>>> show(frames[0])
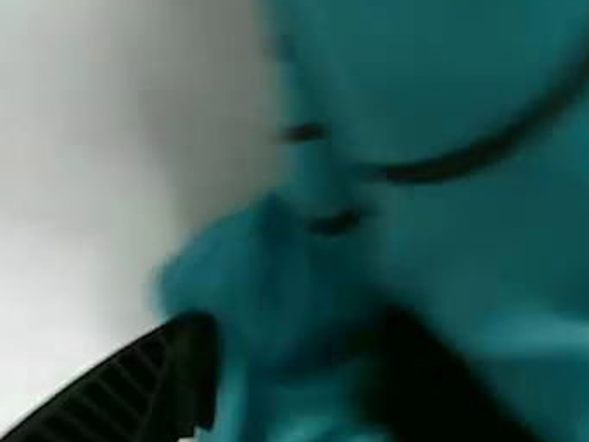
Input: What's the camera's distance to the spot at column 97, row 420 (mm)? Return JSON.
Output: {"estimate_mm": 102}
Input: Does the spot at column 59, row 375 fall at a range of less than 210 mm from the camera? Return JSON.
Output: {"estimate": true}
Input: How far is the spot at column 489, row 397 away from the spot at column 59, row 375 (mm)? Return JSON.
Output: {"estimate_mm": 89}
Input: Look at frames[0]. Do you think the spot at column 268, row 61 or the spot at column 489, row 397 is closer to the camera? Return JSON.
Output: {"estimate": "spot at column 489, row 397"}
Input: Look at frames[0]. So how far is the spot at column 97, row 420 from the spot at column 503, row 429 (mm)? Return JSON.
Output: {"estimate_mm": 53}
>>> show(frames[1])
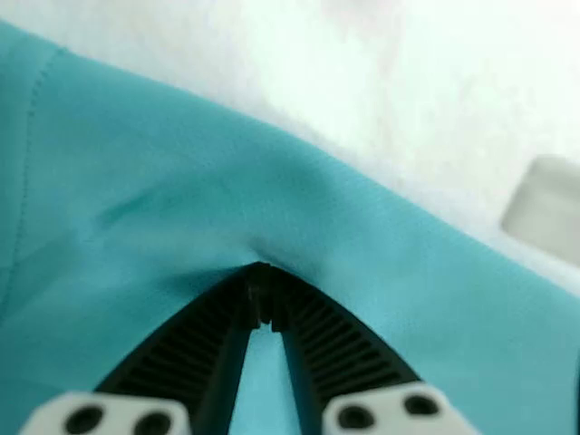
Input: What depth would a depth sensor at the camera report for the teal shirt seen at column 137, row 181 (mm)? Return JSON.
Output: {"estimate_mm": 128}
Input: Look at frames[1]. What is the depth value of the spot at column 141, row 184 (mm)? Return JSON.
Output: {"estimate_mm": 129}
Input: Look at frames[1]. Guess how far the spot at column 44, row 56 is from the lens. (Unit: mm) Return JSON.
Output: {"estimate_mm": 122}
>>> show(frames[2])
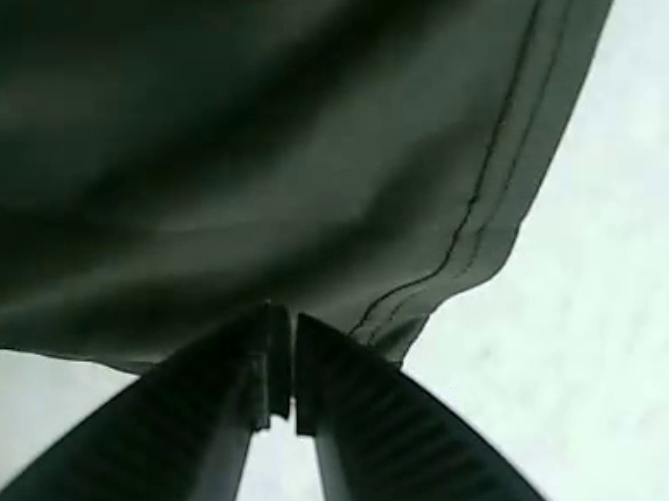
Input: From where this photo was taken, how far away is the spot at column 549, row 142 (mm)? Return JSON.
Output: {"estimate_mm": 175}
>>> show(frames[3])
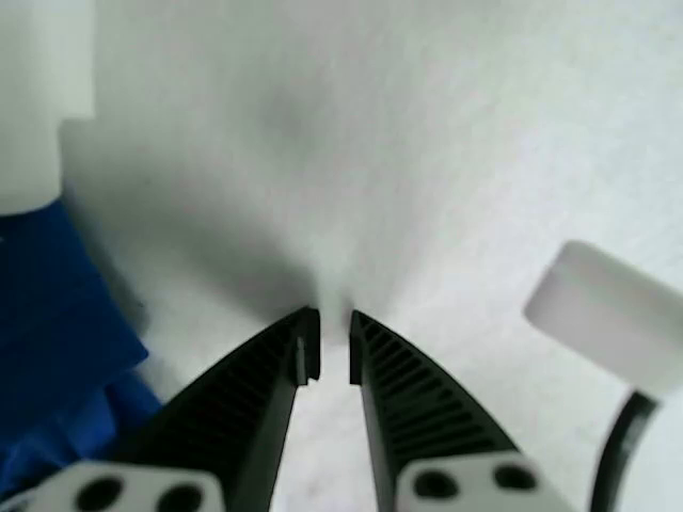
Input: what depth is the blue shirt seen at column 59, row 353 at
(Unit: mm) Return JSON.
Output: {"estimate_mm": 115}
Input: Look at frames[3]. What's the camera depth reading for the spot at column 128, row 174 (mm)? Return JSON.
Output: {"estimate_mm": 117}
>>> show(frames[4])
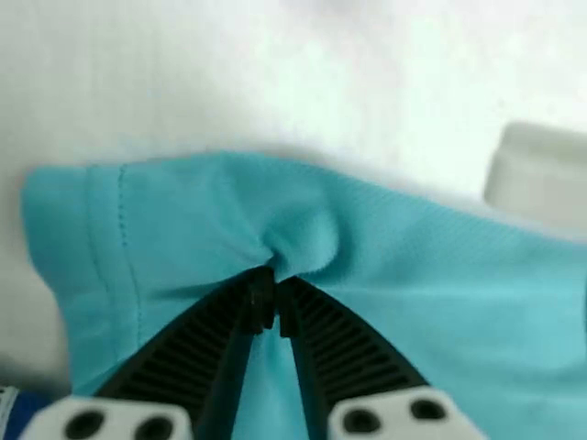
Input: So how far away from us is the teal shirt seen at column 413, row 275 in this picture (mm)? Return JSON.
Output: {"estimate_mm": 142}
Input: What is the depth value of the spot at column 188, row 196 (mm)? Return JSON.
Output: {"estimate_mm": 125}
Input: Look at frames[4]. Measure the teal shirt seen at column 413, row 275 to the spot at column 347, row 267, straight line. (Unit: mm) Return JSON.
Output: {"estimate_mm": 24}
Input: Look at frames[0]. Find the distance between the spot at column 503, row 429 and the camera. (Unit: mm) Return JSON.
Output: {"estimate_mm": 102}
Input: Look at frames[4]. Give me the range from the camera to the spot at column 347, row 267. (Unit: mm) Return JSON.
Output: {"estimate_mm": 138}
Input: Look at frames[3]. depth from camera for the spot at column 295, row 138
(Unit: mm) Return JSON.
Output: {"estimate_mm": 117}
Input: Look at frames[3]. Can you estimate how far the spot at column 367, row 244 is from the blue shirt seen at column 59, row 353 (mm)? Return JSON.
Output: {"estimate_mm": 80}
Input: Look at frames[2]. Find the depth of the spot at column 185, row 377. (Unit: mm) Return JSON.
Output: {"estimate_mm": 115}
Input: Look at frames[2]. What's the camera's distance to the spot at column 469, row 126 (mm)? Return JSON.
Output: {"estimate_mm": 169}
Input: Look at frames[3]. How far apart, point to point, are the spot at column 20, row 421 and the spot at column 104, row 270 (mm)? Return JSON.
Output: {"estimate_mm": 40}
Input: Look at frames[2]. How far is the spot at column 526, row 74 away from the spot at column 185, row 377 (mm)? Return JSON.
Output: {"estimate_mm": 98}
